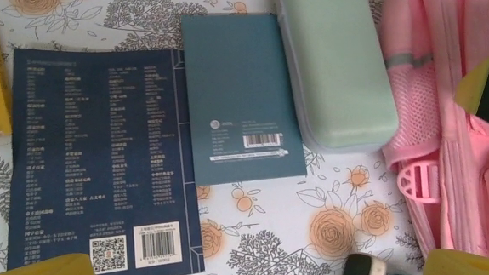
To shift a digital zoom from framing the teal notebook seen at (244, 97) to framing the dark blue booklet seen at (100, 161), which horizontal direction must the view pan in the image, left or right? left
If this photo is mirrored horizontally, which side of the teal notebook seen at (244, 97) will the dark blue booklet seen at (100, 161) be on, left or right? right
